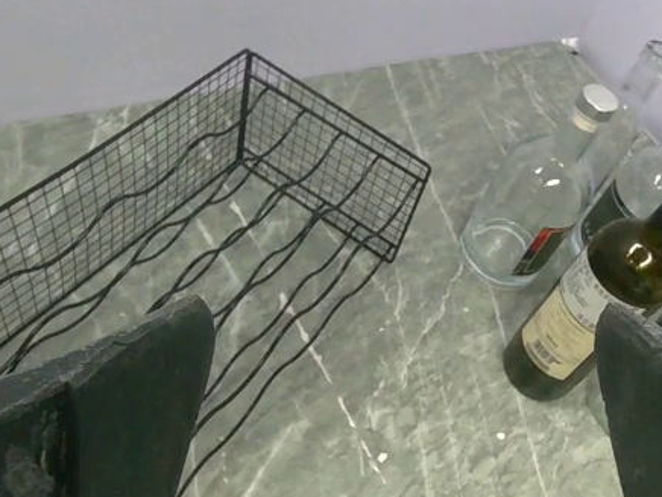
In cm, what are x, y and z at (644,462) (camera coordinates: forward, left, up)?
(10.9, -5.5, -3.8)

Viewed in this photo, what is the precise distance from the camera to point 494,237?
0.631 m

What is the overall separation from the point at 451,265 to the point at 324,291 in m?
0.142

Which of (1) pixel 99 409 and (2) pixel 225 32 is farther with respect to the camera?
(2) pixel 225 32

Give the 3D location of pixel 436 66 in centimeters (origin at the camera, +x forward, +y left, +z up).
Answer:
(88.4, -14.6, 25.1)

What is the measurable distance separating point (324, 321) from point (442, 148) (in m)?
0.303

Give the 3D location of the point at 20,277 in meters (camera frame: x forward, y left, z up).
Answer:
(0.590, 0.256, -0.023)

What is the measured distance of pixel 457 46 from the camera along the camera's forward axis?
0.901 meters

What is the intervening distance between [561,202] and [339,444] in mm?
288

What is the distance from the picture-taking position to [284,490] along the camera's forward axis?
0.521 meters

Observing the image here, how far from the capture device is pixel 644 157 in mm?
616

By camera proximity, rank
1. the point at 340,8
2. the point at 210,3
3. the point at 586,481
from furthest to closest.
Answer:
1. the point at 340,8
2. the point at 210,3
3. the point at 586,481

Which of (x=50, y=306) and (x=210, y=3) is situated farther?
(x=210, y=3)

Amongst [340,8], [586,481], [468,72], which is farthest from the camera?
[468,72]

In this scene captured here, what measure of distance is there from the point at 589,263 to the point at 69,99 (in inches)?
21.02

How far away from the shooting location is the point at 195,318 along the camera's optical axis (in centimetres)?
14.2

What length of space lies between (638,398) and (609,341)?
19 mm

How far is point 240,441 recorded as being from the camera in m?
0.539

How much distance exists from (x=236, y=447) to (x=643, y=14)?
0.822 meters

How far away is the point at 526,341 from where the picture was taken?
0.571m

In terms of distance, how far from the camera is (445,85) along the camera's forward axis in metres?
0.861

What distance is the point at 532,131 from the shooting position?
2.763ft

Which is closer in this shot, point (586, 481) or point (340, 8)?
point (586, 481)
